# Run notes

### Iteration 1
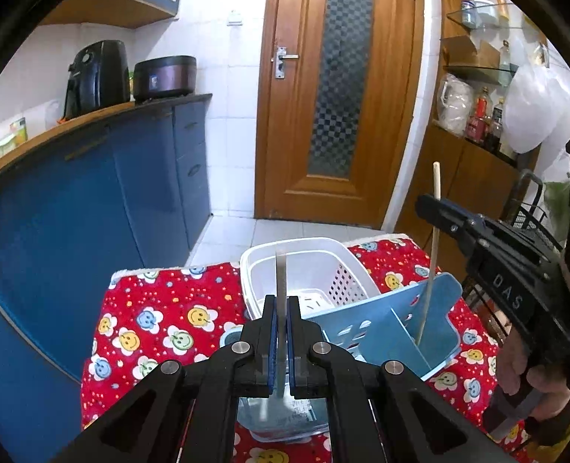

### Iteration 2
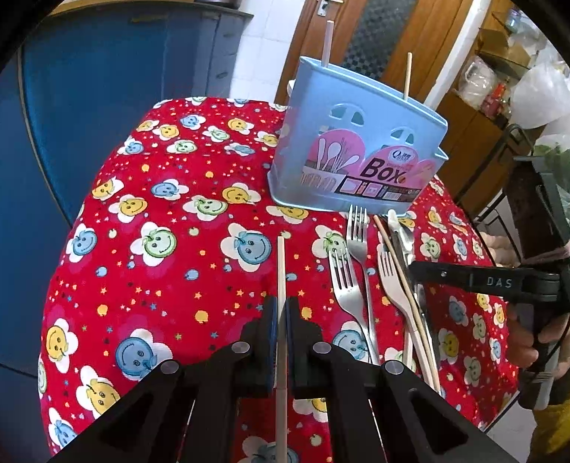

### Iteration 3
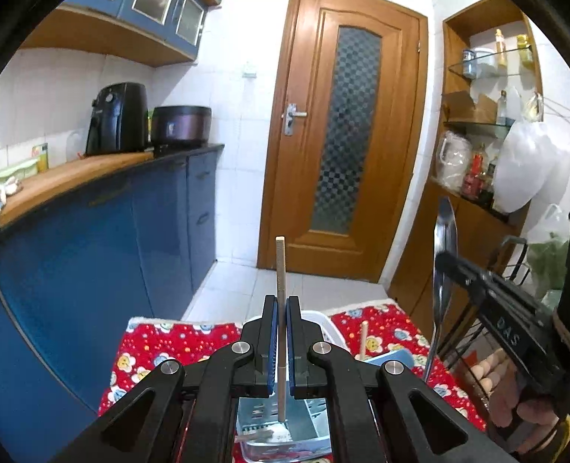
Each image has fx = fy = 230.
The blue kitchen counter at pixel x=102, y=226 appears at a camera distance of 44.6 cm.
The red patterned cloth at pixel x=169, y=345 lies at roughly 31.9 cm from the camera.
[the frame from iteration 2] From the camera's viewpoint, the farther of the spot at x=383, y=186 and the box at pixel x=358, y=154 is the spot at x=383, y=186.
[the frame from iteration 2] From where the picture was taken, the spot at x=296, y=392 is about 6.5 cm away.
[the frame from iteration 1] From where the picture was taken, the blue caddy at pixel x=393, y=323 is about 16.0 cm away.
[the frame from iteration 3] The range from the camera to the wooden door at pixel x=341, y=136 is 118.7 cm.
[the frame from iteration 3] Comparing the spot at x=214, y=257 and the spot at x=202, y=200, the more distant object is the spot at x=214, y=257.
